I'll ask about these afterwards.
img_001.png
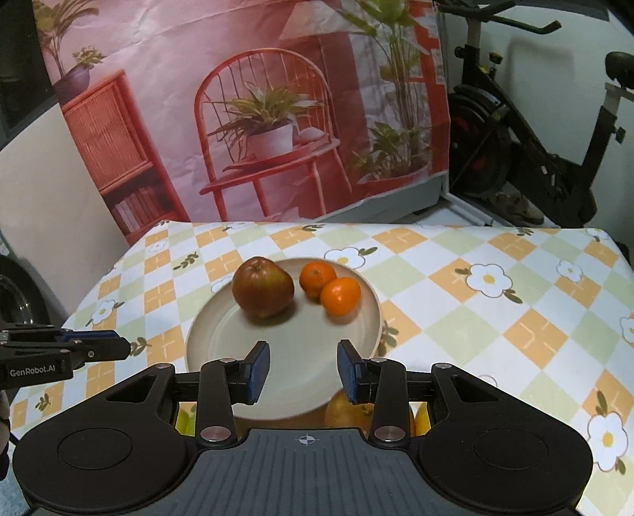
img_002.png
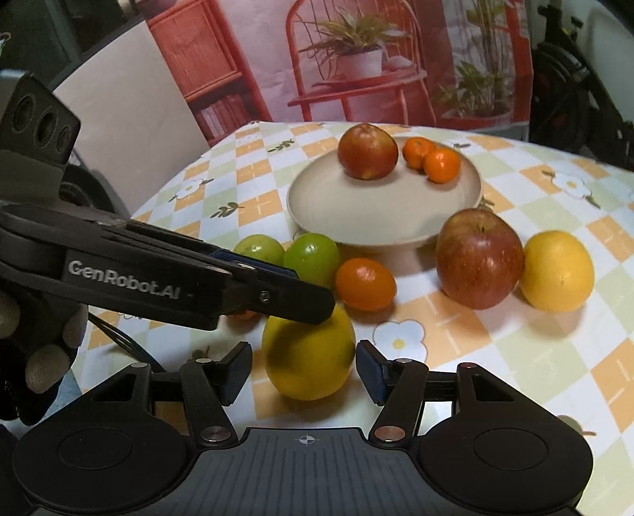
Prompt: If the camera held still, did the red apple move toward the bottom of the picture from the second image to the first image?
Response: yes

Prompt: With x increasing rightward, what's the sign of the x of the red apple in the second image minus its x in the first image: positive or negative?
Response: positive

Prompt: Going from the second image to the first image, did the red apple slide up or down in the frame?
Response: down

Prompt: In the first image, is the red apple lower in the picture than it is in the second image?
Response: yes

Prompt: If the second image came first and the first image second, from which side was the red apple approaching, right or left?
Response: right

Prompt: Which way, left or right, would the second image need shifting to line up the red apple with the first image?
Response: left

